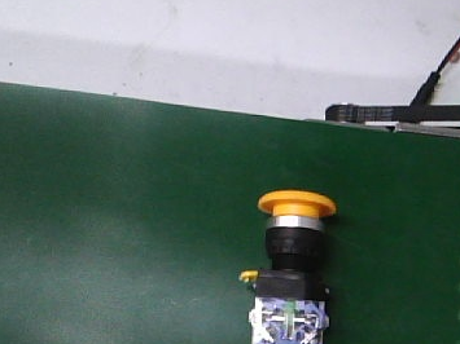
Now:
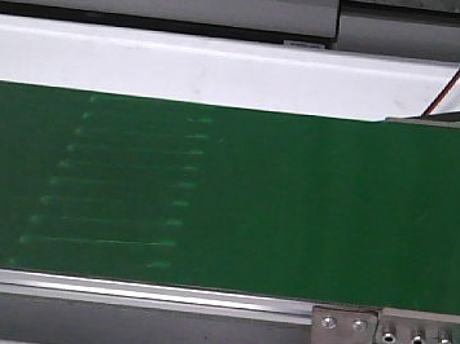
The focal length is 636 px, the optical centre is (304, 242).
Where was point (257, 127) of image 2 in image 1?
[244, 144]
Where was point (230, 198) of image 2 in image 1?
[215, 258]
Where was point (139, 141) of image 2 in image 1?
[107, 171]
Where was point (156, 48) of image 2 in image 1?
out of view
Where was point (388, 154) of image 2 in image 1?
[397, 184]
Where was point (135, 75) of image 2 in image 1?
out of view
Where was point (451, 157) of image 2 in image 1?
out of view
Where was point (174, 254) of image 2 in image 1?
[157, 339]
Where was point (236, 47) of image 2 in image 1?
out of view
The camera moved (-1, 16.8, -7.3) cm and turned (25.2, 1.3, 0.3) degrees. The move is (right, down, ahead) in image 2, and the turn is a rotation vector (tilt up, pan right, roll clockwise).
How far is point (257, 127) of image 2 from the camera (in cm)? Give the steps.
Match in image 1: (244, 144)
Lens distortion: small
Corrected for the turn = (244, 144) rotated by (-25.2, -1.3, -0.3) degrees = (227, 430)
Shift in y = 430 - 127 = 303 px
Pixels from centre = 430 - 242 = 188 px
Depth = (focal length × move down - pixels from centre × move ahead) / shift = (636 × 16.8 - 188 × (-7.3)) / 303 = (10684.8 - (-1372.4)) / 303 = 12057.2 / 303 = 39.8 cm
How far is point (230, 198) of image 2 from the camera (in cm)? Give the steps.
Match in image 1: (215, 258)
Lens distortion: small
Corrected for the turn = (215, 258) rotated by (-25.2, -1.3, -0.3) degrees = (189, 562)
Shift in y = 562 - 198 = 364 px
Pixels from centre = 562 - 242 = 320 px
Depth = (focal length × move down - pixels from centre × move ahead) / shift = (636 × 16.8 - 320 × (-7.3)) / 364 = (10684.8 - (-2336)) / 364 = 13020.8 / 364 = 35.8 cm
